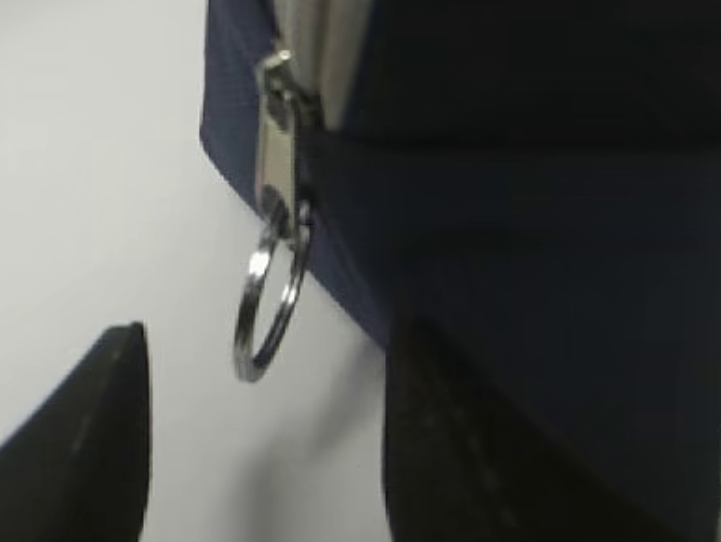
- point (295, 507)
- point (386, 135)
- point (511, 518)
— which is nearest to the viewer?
point (511, 518)

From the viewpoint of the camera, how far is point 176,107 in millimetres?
238

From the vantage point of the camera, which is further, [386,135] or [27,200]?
[27,200]

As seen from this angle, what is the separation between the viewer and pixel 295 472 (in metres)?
0.181

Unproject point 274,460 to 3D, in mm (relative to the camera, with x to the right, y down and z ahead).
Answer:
(-17, 37, 182)

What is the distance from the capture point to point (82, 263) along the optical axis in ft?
0.681

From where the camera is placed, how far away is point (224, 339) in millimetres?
197

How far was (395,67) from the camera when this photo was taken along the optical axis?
0.307 ft

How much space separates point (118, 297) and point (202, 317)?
0.79 inches

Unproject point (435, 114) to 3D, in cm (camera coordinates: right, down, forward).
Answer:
(0.8, -1.7, 10.2)

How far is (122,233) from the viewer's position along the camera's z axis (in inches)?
8.38

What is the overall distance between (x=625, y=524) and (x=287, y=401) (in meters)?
0.117

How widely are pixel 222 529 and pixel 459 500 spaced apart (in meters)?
0.096

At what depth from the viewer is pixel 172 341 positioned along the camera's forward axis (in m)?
0.196

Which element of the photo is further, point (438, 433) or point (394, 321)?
point (394, 321)

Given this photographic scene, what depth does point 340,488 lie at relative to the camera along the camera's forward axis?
0.588 ft

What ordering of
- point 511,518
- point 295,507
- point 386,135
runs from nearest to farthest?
point 511,518 → point 386,135 → point 295,507

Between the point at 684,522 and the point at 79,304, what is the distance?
0.415 ft

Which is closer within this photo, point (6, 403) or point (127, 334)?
point (127, 334)

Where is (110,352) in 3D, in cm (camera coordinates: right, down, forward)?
(-2.9, 1.0, 10.5)

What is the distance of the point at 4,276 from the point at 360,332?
82 mm

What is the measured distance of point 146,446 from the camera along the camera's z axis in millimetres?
115

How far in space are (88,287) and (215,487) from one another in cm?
5.6
